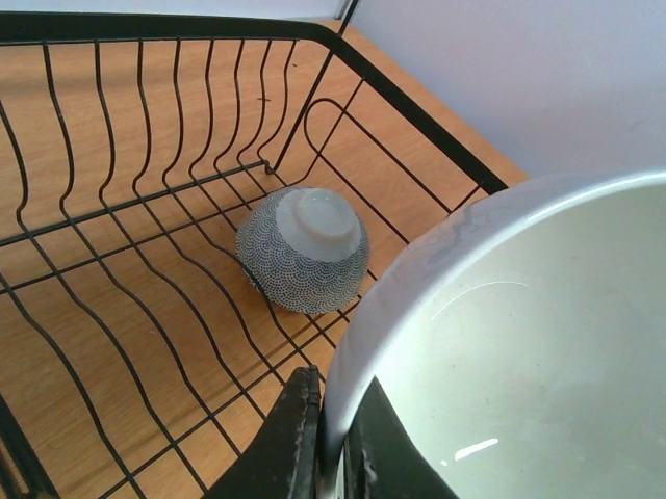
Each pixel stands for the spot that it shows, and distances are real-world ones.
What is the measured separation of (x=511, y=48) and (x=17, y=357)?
783 mm

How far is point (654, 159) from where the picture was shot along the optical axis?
2.122 ft

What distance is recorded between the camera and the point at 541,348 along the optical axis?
0.127 meters

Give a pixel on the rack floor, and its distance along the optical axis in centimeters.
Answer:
[125,218], 33.1 centimeters

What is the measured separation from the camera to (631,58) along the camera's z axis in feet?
2.001

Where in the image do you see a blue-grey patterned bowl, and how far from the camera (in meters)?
[303, 250], 0.300 meters

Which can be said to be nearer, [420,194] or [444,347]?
[444,347]

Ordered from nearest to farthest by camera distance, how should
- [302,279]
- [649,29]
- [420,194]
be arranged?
[302,279]
[420,194]
[649,29]

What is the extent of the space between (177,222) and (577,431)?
12.39 inches

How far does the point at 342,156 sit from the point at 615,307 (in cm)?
42.3

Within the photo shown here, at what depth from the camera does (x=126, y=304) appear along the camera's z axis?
0.290 m

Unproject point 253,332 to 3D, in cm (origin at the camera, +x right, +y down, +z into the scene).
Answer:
(-6.0, 6.7, 31.8)

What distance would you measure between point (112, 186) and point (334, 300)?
21.1 cm

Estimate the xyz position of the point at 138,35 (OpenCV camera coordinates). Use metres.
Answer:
(-0.112, -0.123, 0.236)

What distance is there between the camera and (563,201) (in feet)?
0.219

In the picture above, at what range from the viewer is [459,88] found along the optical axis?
0.763 m

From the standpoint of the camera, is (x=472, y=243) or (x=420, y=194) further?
(x=420, y=194)

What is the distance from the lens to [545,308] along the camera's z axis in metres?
0.122

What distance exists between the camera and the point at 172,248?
1.090 ft
